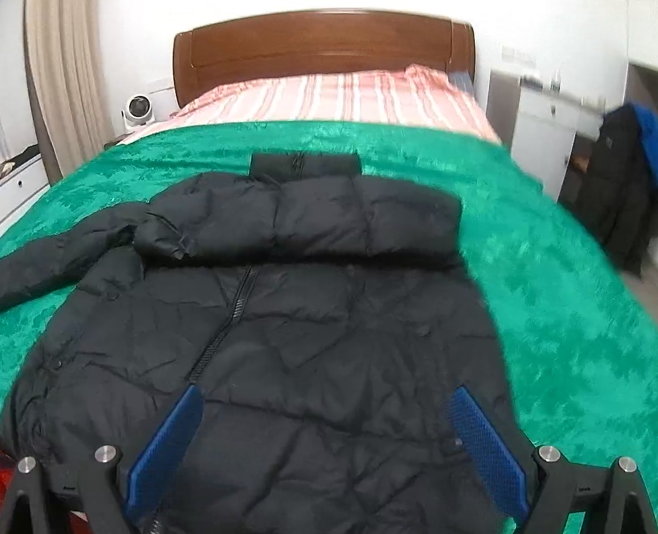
What is the distance between the camera and the pink striped sheet at pixel (347,95)?
Answer:
1.504 m
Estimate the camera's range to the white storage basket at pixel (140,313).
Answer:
not in this picture
Does this frame include the green blanket? Yes or no?
Answer:
yes
how far away is the spot at pixel (425,275) from the camera in this shot
Answer:
0.356 m
Find the depth of the black puffer jacket at pixel (295,345).
Answer:
0.269 m
Locate the small white fan with one point.
Answer:
(138,110)
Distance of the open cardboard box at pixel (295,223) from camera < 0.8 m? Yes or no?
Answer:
not in this picture
